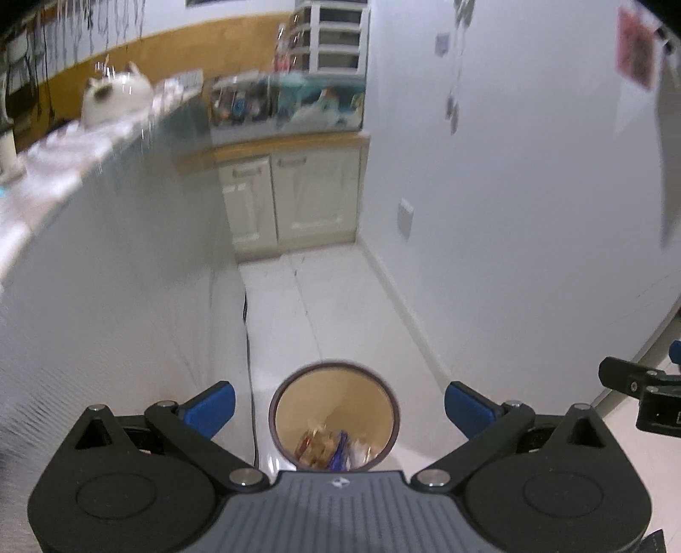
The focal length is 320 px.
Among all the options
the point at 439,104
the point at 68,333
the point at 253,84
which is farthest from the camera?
the point at 253,84

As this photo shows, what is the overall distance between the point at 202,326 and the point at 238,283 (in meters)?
0.59

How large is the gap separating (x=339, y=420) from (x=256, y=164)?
879 millimetres

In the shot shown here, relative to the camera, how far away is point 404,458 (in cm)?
75.5

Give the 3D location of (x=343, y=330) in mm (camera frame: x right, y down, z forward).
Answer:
(11, 68, 1059)

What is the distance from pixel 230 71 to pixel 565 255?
62.37 inches

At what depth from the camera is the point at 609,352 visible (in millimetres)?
351

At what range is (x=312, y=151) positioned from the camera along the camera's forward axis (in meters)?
1.04

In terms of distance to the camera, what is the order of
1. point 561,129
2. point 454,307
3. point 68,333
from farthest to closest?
point 454,307, point 561,129, point 68,333

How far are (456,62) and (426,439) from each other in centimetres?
94.4

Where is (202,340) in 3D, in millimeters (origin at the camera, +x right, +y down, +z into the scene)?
(-215, 48, 463)

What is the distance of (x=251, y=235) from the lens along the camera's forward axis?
47.77 inches

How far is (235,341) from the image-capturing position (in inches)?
30.28

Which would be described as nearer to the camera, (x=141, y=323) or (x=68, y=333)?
(x=68, y=333)

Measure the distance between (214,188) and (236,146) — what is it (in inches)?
10.52

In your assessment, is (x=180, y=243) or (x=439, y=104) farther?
(x=439, y=104)

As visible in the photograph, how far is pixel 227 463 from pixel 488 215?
0.66 meters

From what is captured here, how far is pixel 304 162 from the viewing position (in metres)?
1.07

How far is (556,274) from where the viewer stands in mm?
443

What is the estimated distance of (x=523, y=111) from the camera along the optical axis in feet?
1.32

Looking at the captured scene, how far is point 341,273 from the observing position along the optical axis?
1.28m

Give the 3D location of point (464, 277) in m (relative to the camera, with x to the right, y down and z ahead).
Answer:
(0.298, -0.079, 0.722)

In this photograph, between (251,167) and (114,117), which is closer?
(114,117)
